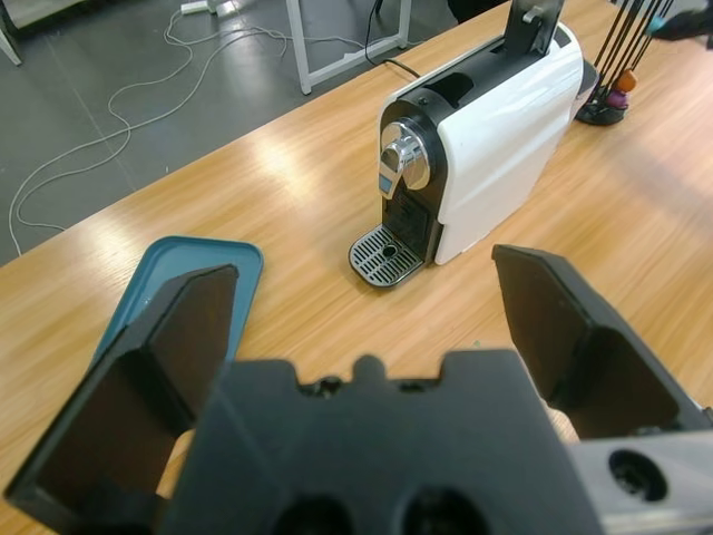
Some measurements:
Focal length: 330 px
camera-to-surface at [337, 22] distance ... 218.6 centimeters.
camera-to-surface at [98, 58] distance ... 213.3 centimeters.
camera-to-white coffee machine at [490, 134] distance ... 29.1 centimeters.
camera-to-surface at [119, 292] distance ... 45.1 centimeters.
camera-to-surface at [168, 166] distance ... 164.1 centimeters.
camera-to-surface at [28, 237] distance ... 146.3 centimeters.
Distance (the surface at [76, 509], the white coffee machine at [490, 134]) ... 33.4 centimeters.
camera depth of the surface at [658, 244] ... 45.5 centimeters.
